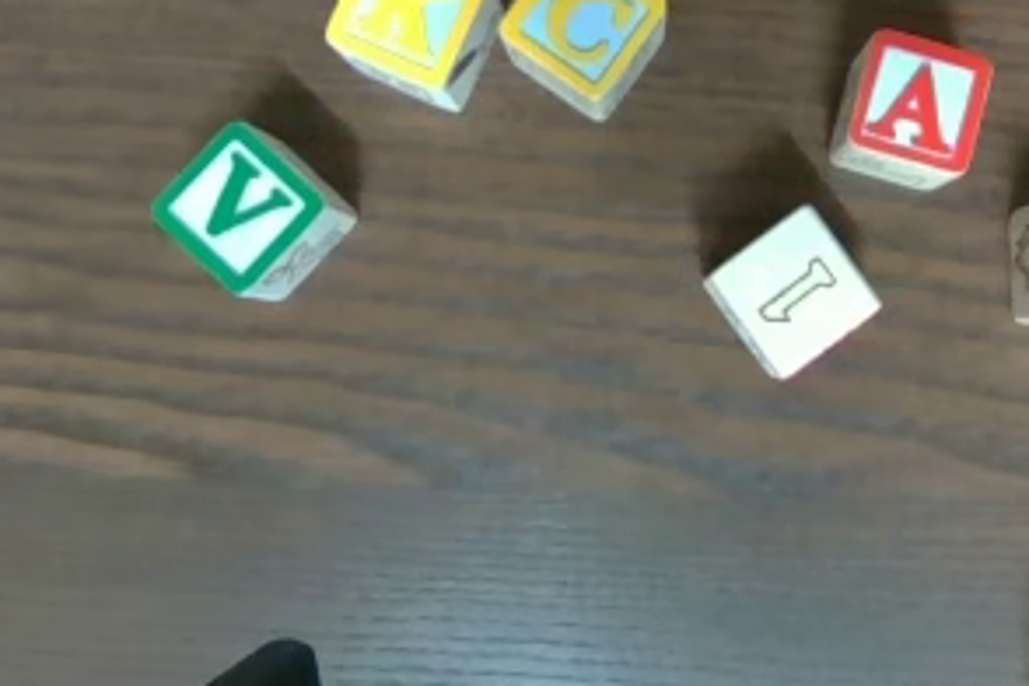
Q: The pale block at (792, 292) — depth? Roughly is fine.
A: 0.26 meters.
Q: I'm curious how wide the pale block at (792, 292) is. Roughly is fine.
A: 0.03 meters.
